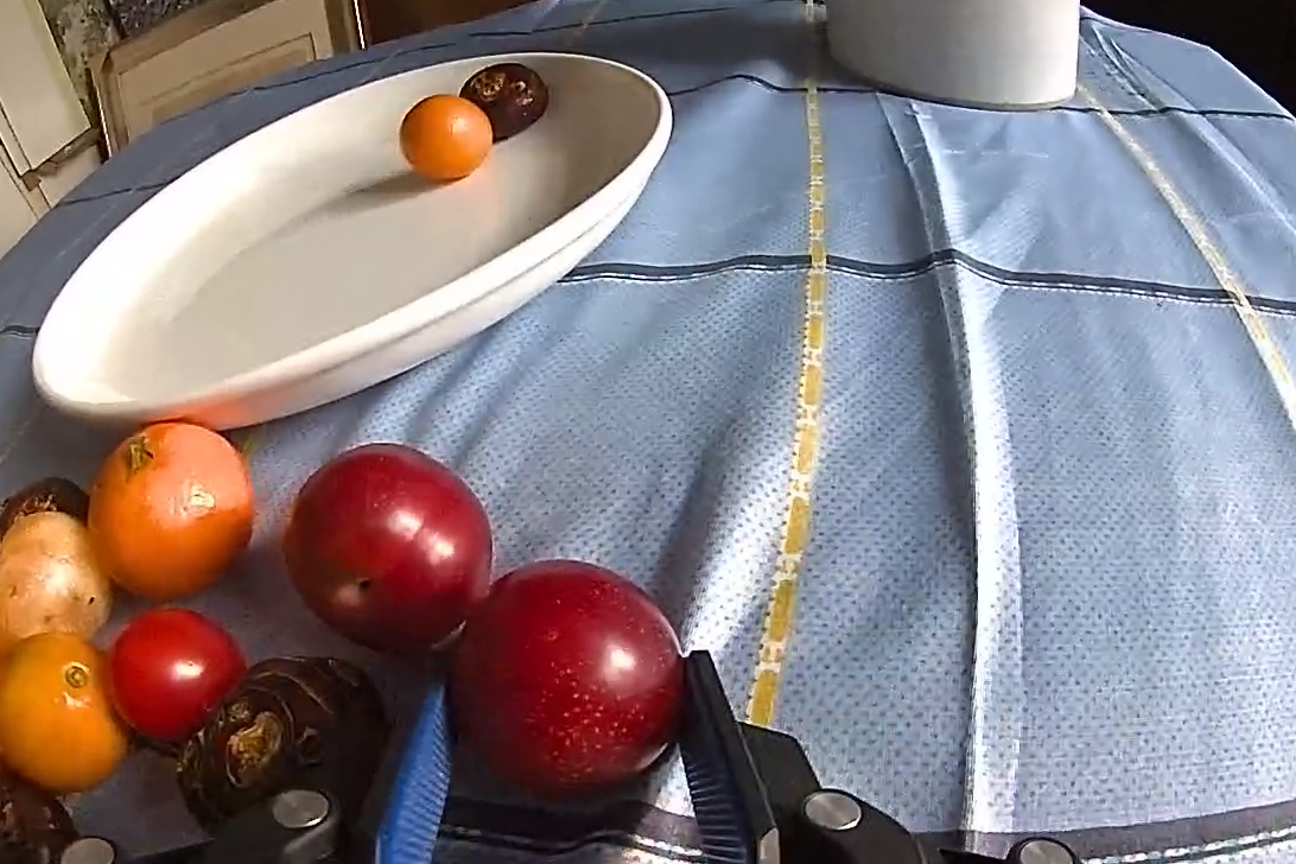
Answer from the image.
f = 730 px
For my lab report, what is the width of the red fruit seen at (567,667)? 3.6 cm
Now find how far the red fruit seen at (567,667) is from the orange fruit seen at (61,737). 11.2 cm
